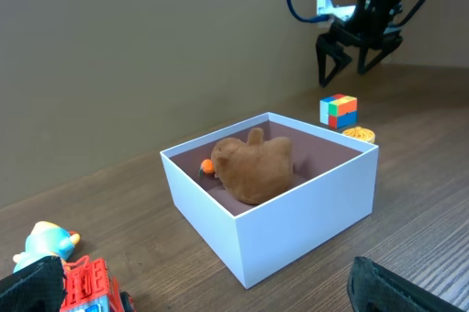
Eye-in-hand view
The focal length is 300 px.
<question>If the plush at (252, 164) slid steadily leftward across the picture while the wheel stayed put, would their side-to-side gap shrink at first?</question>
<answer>Yes</answer>
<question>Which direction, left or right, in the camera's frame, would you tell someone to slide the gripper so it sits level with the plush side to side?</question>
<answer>Right</answer>
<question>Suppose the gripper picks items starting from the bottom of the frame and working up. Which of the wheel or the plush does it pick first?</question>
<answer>The wheel</answer>
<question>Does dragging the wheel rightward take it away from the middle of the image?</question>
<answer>No</answer>
